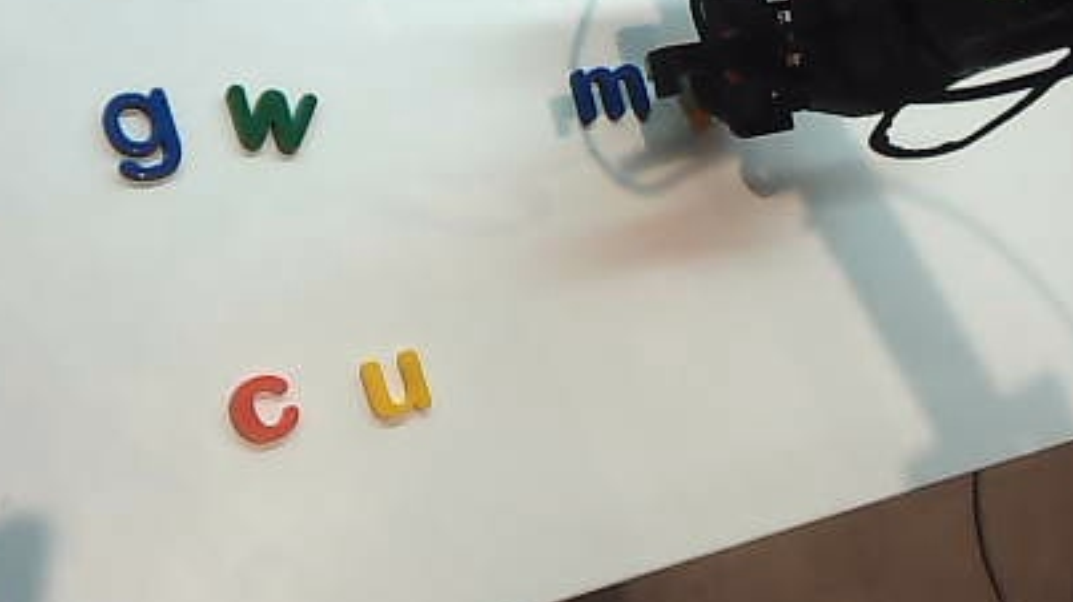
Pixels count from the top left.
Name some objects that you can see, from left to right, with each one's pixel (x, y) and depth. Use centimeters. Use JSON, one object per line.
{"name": "red letter c", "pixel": [243, 414], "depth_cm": 42.7}
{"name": "green letter w", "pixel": [270, 113], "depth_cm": 45.2}
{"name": "yellow letter u", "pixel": [382, 403], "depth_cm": 44.9}

